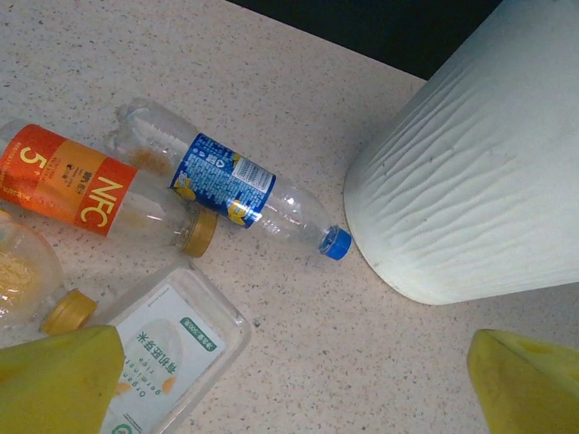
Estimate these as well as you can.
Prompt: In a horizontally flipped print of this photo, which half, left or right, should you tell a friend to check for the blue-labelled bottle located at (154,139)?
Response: Right.

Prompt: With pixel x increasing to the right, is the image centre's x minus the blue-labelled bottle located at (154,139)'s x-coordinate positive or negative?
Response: Positive.

